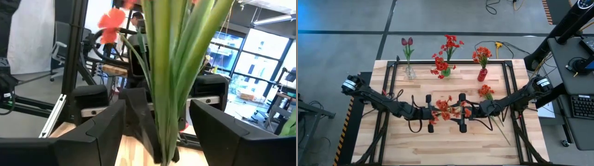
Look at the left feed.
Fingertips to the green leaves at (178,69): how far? ~3.0 cm
